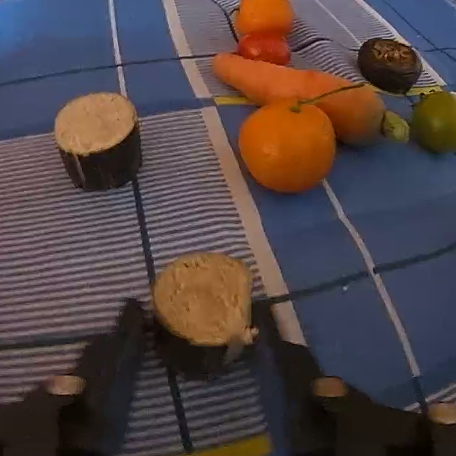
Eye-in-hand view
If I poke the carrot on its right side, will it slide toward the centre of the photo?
Yes.

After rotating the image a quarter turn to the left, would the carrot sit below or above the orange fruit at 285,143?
Above.

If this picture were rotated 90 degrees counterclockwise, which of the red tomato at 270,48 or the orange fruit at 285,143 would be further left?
The red tomato.

